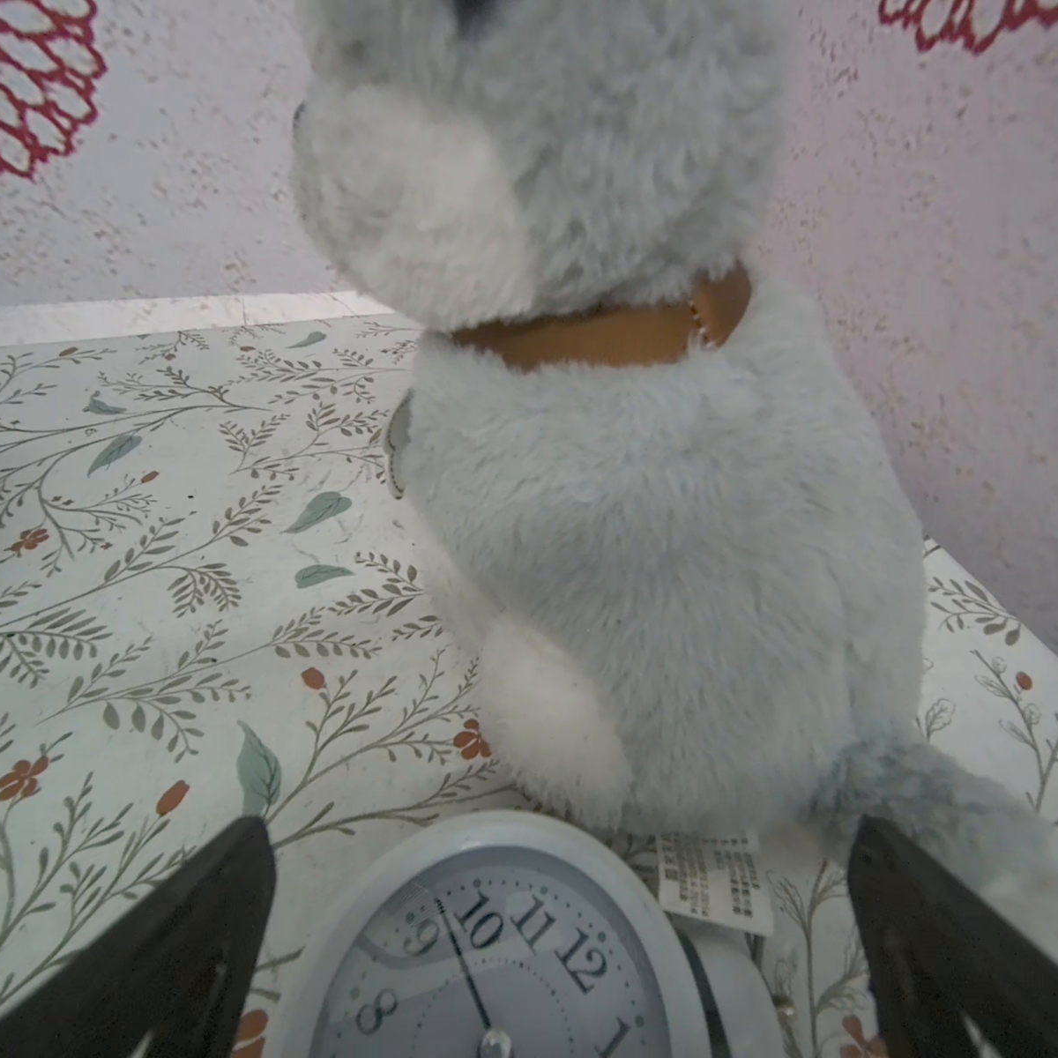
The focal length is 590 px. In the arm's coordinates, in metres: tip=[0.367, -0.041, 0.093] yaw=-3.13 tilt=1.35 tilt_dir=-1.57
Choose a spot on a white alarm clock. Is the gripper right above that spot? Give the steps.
White alarm clock: pixel (502, 944)
Where the gripper would land: (561, 960)
Gap right in the picture: about -0.013 m
Gap up in the picture: about 0.002 m
Picture right, in the arm's axes = (cos(yaw), sin(yaw)) = (cos(-3.13), sin(-3.13)) = (-1.000, -0.012)
Picture up, in the arm's axes = (-sin(yaw), cos(yaw)) = (0.012, -1.000)
Move = gap right * picture right + gap up * picture up = -0.013 * (-1.000, -0.012) + 0.002 * (0.012, -1.000) = (0.013, -0.002) m
New position = tip + move = (0.367, -0.041) + (0.013, -0.002) = (0.380, -0.043) m
Distance to move = sqrt(0.013^2 + (-0.002)^2) = 0.013 m
Lined up (within 0.02 m)? 0.013 < 0.02, so yes
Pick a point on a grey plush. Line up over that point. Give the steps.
Grey plush: pixel (638, 549)
Where the gripper would land: (561, 960)
Gap right in the picture: about 0.015 m
Gap up in the picture: about 0.054 m
Picture right, in the arm's axes = (cos(yaw), sin(yaw)) = (cos(-3.13), sin(-3.13)) = (-1.000, -0.012)
Picture up, in the arm's axes = (-sin(yaw), cos(yaw)) = (0.012, -1.000)
Move = gap right * picture right + gap up * picture up = 0.015 * (-1.000, -0.012) + 0.054 * (0.012, -1.000) = (-0.014, -0.054) m
New position = tip + move = (0.367, -0.041) + (-0.014, -0.054) = (0.353, -0.095) m
Distance to move = sqrt((-0.014)^2 + (-0.054)^2) = 0.056 m
Lined up already (within 0.02 m)? 0.056 >= 0.02, so no
